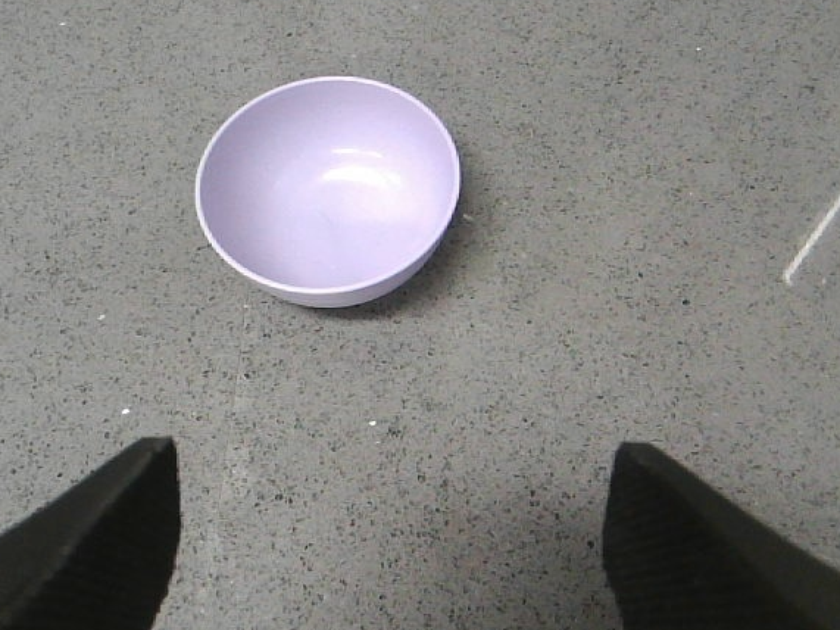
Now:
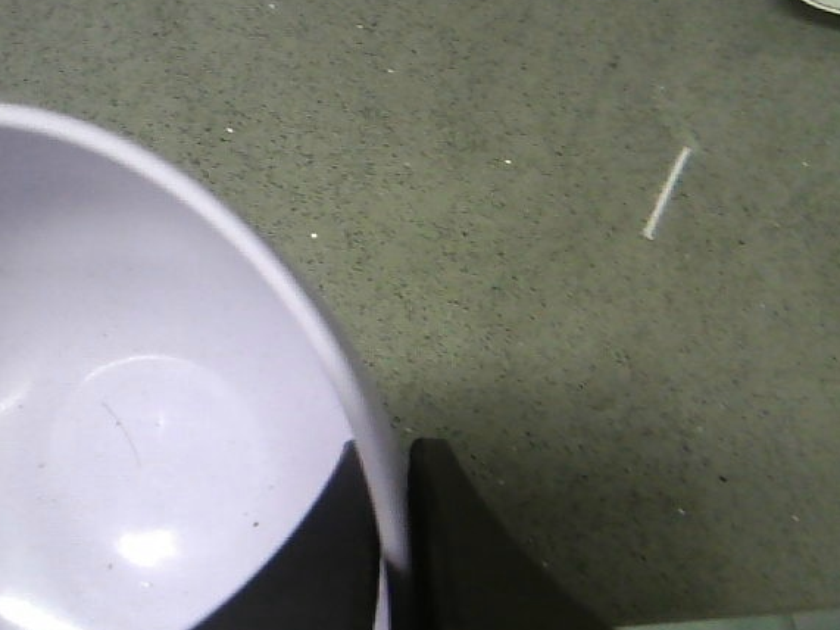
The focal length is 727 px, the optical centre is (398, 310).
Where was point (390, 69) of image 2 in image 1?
[549, 82]
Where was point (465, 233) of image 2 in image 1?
[640, 274]
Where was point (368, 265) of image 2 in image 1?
[526, 305]
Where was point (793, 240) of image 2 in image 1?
out of view
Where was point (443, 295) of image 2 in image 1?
[615, 346]
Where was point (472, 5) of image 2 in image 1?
[642, 13]
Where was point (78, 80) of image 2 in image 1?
[205, 81]
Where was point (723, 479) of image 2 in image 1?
out of view
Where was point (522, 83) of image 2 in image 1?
[704, 103]
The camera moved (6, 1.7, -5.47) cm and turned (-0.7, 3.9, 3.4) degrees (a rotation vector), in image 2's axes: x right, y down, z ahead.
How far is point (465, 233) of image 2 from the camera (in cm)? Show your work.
In image 1: (640, 274)
Lens distortion: small
With the camera's turn undone = (640, 274) rotated by (0.7, -3.9, -3.4) degrees = (584, 253)
Shift in x = 584 - 465 = 119 px
Pixels from centre = 584 - 398 = 186 px
Depth = (focal length * move right - pixels from centre * move ahead) / shift = (727 * 6 - 186 * (-5.47)) / 119 = (4362 - (-1017.42)) / 119 = 5379.42 / 119 = 45.2 cm
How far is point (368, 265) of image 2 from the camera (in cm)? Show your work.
In image 1: (526, 305)
Lens distortion: small
With the camera's turn undone = (526, 305) rotated by (0.7, -3.9, -3.4) degrees = (475, 290)
Shift in x = 475 - 368 = 107 px
Pixels from centre = 475 - 398 = 77 px
Depth = (focal length * move right - pixels from centre * move ahead) / shift = (727 * 6 - 77 * (-5.47)) / 107 = (4362 - (-421.19)) / 107 = 4783.19 / 107 = 44.7 cm
